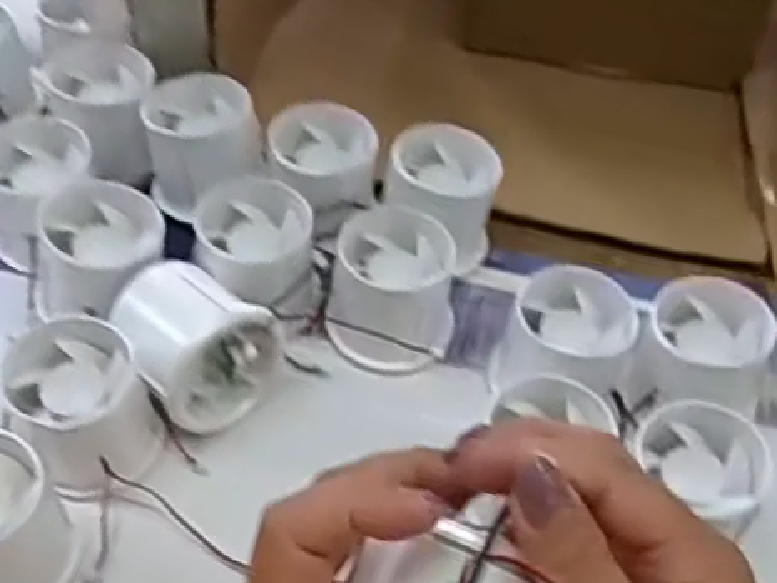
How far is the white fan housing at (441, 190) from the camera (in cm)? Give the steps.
Endpoints: (456, 125), (456, 274)
Physical size ≈ 7.1 cm
Apparent size = 274 - 125 = 149 px
Focal length ≈ 940 px
Distance from the camera = focal length × physical size / apparent size = 940 × 7.1 / 149 = 44.8 cm
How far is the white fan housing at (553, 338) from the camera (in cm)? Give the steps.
Endpoints: (502, 332), (639, 332)
Physical size ≈ 6.0 cm
Apparent size = 639 - 502 = 137 px
Distance from the camera = focal length × physical size / apparent size = 940 × 6.0 / 137 = 41.2 cm
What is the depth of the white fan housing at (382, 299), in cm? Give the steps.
Endpoints: (390, 204), (391, 374)
Physical size ≈ 7.6 cm
Apparent size = √((391 - 390)² + (374 - 204)²) = 170 px
Distance from the camera = focal length × physical size / apparent size = 940 × 7.6 / 170 = 42.0 cm
